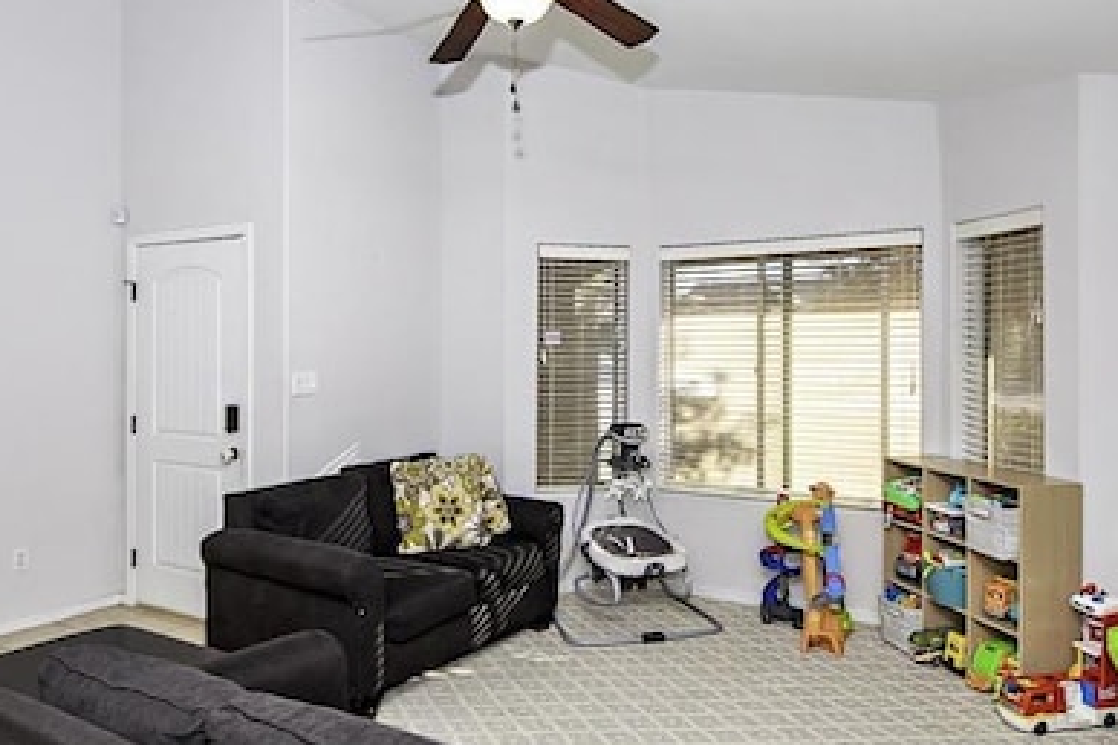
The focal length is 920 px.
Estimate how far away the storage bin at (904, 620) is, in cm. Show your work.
Opposite edges: (903, 596), (904, 652)
Actual size ≈ 28.2 cm
Size in the image = √((904 − 903)² + (652 − 596)²) = 56 px
Depth = focal length × actual size / size in the image = 920 × 28.2 / 56 = 463.3 cm
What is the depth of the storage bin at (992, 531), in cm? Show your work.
Opposite edges: (993, 497), (993, 558)
Actual size ≈ 26.6 cm
Size in the image = 558 − 497 = 61 px
Depth = focal length × actual size / size in the image = 920 × 26.6 / 61 = 401.2 cm
